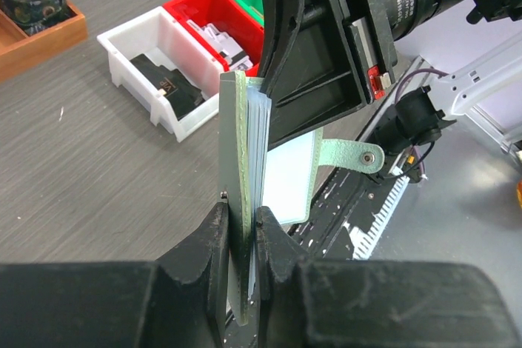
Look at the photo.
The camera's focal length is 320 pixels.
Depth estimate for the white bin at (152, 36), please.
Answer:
20.7 in
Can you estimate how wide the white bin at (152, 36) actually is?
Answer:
5.0 in
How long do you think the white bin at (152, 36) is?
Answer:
7.3 in
